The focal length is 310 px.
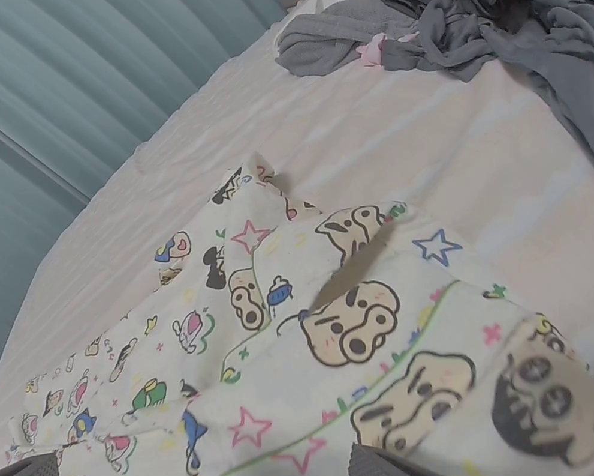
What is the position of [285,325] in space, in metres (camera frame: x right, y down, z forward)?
(-0.005, 0.048, 0.169)

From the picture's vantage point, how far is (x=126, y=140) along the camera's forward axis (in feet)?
4.221

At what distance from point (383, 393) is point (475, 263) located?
0.085m

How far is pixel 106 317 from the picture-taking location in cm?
35.9

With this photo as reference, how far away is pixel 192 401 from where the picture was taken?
0.165 m

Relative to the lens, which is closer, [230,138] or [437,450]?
[437,450]

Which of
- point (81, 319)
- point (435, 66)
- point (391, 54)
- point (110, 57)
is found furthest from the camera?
point (110, 57)

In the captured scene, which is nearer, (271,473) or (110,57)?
(271,473)

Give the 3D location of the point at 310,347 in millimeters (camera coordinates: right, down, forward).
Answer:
(9, 56, 157)

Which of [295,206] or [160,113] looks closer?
[295,206]

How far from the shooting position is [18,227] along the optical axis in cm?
120.4

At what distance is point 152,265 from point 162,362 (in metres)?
0.173

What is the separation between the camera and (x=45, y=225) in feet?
4.174

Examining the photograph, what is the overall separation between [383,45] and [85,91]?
131.8 centimetres

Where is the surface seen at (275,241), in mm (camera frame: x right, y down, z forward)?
(-14, 2, 209)

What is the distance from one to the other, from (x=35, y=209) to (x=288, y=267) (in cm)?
165.9

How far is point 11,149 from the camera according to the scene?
41.16 inches

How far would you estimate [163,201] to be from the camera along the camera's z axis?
1.671ft

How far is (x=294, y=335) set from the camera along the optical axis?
163 millimetres

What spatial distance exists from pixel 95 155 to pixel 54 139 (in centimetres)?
21.3

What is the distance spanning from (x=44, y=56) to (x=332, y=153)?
56.30 inches

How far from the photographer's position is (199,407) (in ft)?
0.516

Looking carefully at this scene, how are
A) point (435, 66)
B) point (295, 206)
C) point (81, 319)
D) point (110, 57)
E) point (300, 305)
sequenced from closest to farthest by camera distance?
point (300, 305)
point (295, 206)
point (435, 66)
point (81, 319)
point (110, 57)
